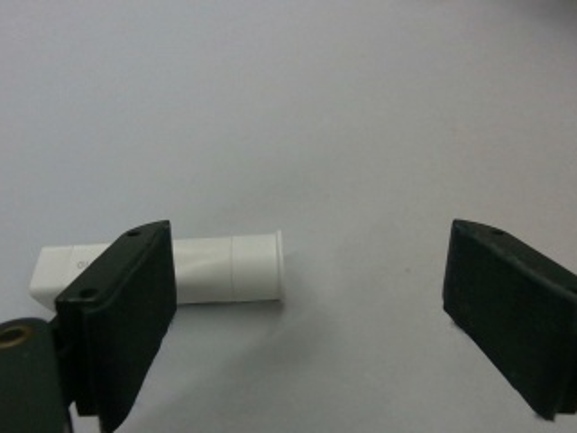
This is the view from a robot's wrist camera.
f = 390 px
The range from the camera to pixel <116, 78> is 9.1in.
With pixel <431, 338> set to zero depth, pixel <181, 62> sits at 3.7in.
distance from pixel <181, 62> to the cap at <231, 267> is roughly 6.4in
Between the cap at <231, 267> and pixel <87, 242>, the object deeper in the scene is pixel <87, 242>.
